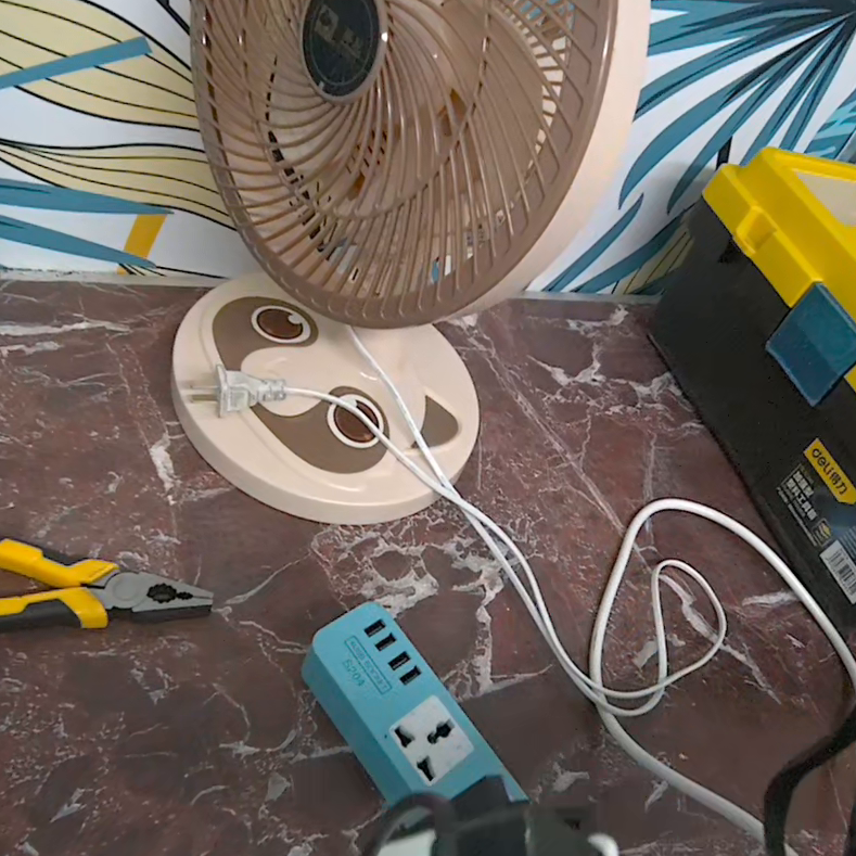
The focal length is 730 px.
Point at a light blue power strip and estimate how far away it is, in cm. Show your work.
Location: (382, 699)
Endpoints: (358, 761), (452, 693)
Size in the image = √((452 − 358)² + (761 − 693)²) = 116 px
Physical size ≈ 5.9 cm
Depth = focal length × physical size / size in the image = 730 × 5.9 / 116 = 37.1 cm
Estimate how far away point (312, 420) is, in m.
0.477
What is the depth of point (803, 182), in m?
0.584
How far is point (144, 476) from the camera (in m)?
0.446
